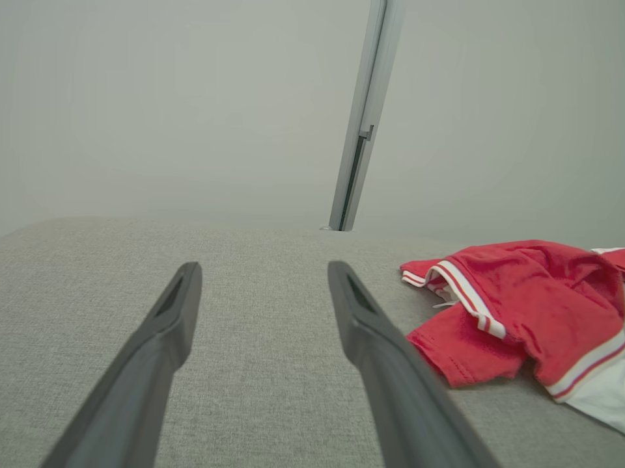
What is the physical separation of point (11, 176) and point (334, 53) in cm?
82.2

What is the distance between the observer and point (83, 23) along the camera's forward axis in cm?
59.1

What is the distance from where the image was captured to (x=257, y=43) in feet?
2.160

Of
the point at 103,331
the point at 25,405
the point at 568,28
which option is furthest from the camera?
the point at 568,28

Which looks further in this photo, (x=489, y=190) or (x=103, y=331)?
(x=489, y=190)

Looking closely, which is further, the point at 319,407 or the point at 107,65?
the point at 107,65

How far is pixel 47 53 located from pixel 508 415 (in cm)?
93.7

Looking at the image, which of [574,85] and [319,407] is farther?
[574,85]

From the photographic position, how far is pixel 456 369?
0.776ft

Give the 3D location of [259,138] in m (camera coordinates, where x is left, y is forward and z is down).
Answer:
(0.124, 0.742, -0.221)

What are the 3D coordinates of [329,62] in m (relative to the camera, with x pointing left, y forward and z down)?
(-0.033, 0.693, -0.361)

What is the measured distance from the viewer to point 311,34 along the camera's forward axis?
666mm

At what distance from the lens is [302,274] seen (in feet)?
1.174

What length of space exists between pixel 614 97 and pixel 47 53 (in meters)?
1.231

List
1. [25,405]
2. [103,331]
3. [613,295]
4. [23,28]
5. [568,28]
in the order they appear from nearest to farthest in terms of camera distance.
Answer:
[25,405]
[103,331]
[613,295]
[23,28]
[568,28]

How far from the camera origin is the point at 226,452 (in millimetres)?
175

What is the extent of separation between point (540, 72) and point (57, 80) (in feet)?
3.390

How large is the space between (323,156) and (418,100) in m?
0.232

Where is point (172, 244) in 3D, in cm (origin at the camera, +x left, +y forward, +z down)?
(17.9, 38.8, 1.3)

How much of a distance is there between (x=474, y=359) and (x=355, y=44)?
25.87 inches

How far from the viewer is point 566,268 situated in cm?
29.3

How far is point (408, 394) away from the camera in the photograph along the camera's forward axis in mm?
64

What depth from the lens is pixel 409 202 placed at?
2.741 feet
